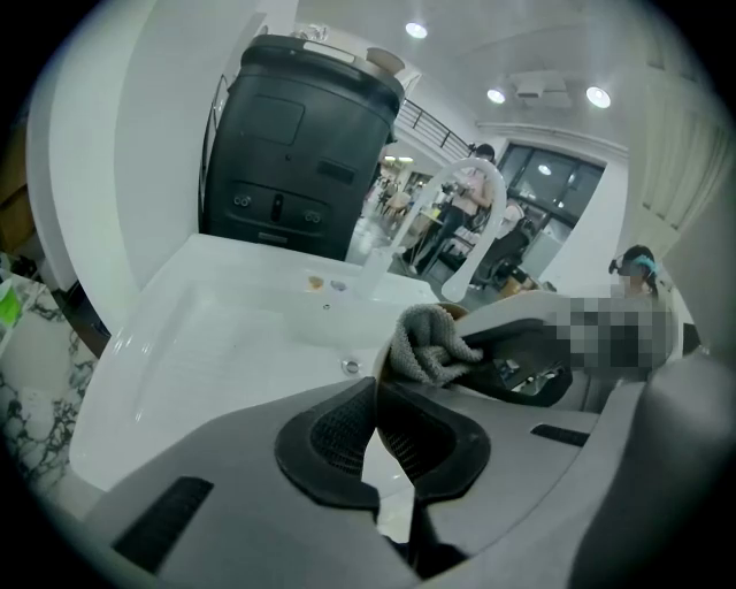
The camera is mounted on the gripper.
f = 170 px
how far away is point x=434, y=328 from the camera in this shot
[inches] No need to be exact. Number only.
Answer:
4
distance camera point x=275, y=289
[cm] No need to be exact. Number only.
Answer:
35
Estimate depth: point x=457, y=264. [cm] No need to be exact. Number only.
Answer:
147
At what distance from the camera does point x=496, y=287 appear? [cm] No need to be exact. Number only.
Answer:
340
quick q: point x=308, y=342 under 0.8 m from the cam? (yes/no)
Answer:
Yes
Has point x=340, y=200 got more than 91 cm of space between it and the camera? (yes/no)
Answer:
No
